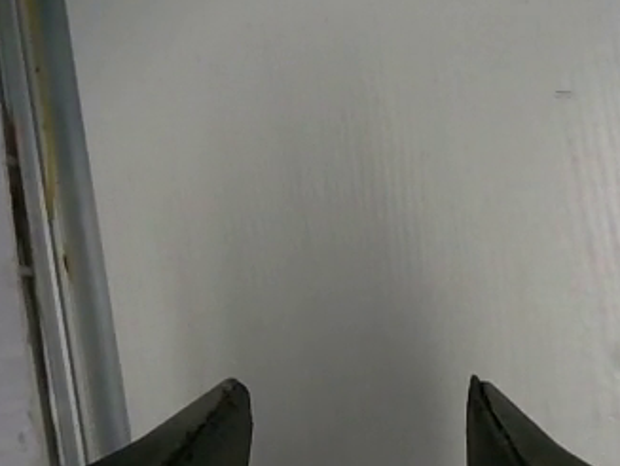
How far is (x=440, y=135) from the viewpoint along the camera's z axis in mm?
296

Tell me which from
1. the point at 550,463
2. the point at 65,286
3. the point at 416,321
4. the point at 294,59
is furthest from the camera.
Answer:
the point at 65,286

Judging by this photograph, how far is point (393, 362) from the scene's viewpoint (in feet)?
0.970

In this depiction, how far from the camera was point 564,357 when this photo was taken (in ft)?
0.905

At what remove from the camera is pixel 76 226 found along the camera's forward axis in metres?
0.345

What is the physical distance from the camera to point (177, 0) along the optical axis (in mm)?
335

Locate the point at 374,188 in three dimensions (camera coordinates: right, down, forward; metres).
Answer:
(0.026, -0.018, 0.303)

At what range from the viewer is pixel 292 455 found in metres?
0.306

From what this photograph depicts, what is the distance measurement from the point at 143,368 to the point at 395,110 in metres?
0.154

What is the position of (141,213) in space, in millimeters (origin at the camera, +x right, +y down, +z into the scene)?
(-72, -8, 333)

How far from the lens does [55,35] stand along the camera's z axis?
0.354m

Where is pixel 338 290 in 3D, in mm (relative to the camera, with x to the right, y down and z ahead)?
(12, 24, 305)

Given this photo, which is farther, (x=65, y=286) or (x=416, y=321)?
(x=65, y=286)

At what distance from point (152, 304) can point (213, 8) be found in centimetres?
12.8

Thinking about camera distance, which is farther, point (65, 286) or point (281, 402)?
point (65, 286)

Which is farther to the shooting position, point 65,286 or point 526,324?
point 65,286

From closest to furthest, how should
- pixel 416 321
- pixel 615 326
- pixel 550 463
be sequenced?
1. pixel 550 463
2. pixel 615 326
3. pixel 416 321

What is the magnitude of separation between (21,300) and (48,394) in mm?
44

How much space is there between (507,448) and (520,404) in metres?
0.191

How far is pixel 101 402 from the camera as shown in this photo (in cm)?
33.6

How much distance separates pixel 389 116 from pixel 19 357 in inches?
7.68

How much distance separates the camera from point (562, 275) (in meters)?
0.278

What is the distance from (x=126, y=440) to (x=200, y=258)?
0.289 ft
